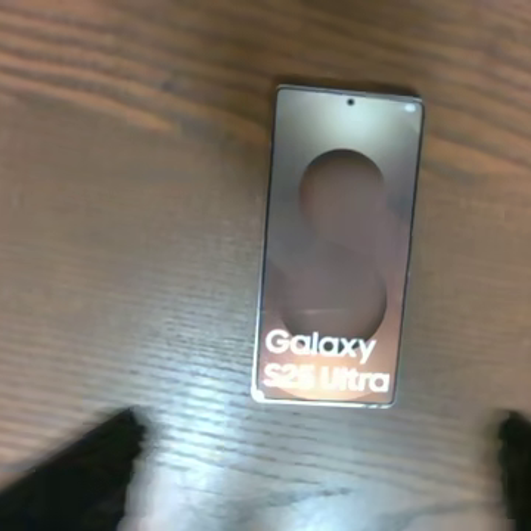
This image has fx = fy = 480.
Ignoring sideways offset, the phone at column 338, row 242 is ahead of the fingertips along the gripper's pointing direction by 6.3 inches.
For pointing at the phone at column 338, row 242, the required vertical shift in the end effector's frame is down.
